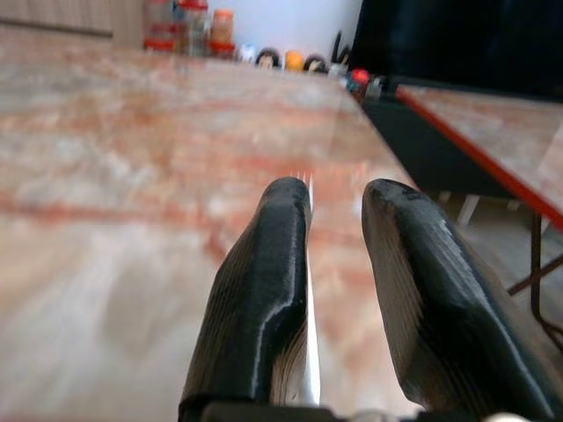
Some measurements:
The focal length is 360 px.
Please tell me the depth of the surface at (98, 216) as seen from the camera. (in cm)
Close to 23.4 cm.
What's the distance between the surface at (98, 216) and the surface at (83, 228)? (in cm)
Approximately 1.5 cm.
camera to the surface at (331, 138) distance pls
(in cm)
It's roughly 45.5 cm from the lens.
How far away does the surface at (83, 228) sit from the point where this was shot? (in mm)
Estimated at 222 mm.
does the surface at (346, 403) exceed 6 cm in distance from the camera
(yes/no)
yes
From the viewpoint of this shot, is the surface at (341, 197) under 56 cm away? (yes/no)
yes
